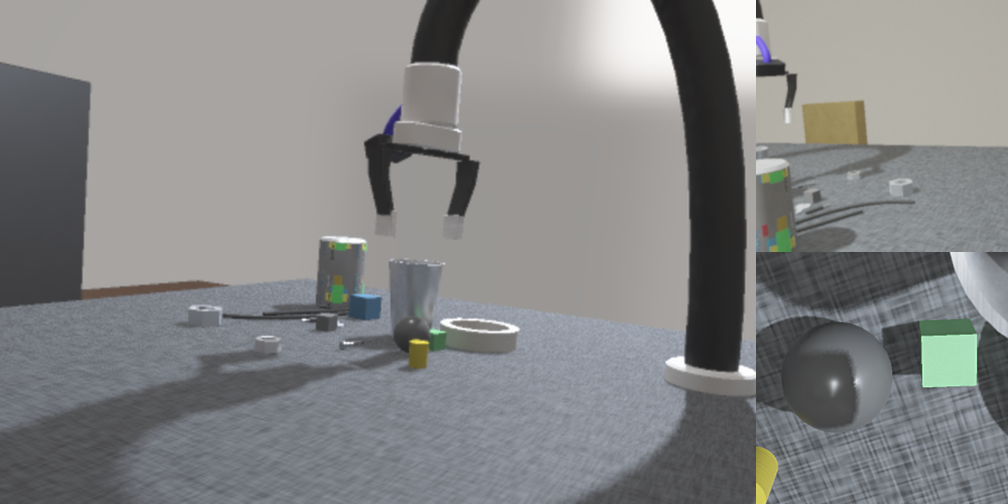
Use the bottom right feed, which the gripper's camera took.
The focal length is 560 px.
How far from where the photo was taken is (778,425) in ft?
0.823

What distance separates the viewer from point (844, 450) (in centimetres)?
25.5

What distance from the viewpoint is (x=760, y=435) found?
0.253 meters

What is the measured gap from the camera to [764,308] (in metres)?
0.230

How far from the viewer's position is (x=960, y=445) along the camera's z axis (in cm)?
25.3
